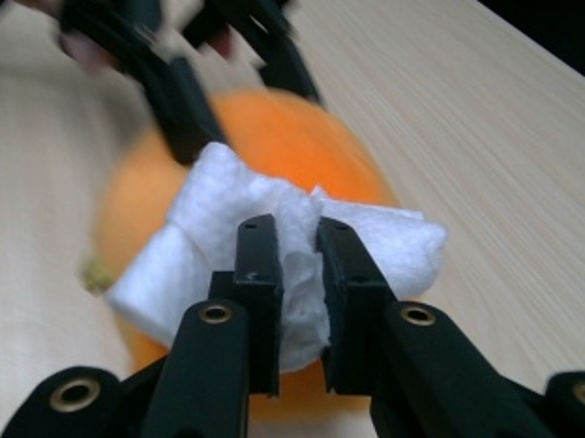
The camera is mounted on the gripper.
the crumpled white tissue at (229,223) camera range: 100 mm
point (184,29) range from camera: 209 mm
range the crumpled white tissue at (229,223) to point (115,118): 201 mm
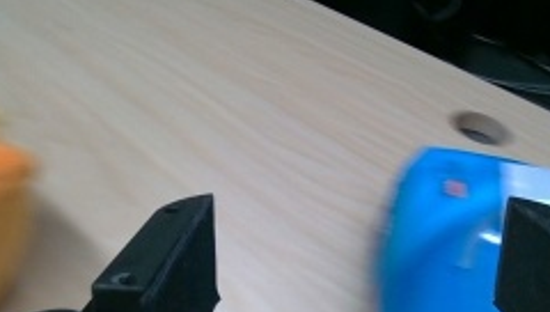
point (315,235) camera range: 286 mm
the pack at (464,297) range from camera: 180 mm
range the pack at (464,297) to point (324,182): 153 mm
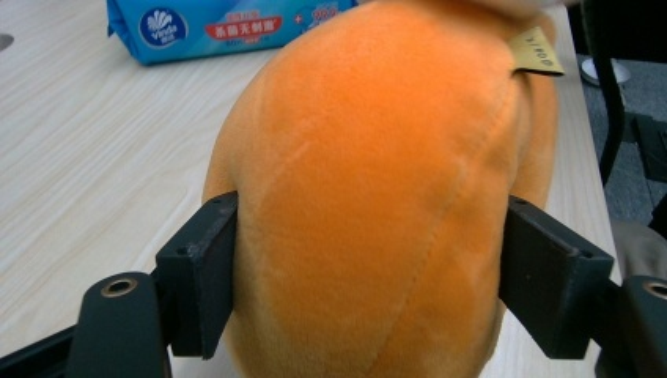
the tan label at (540,52) camera range: 81 mm
the plush toy at (378,196) range from camera: 65 mm
range the plush toy at (378,196) to the tan label at (540,52): 55 mm
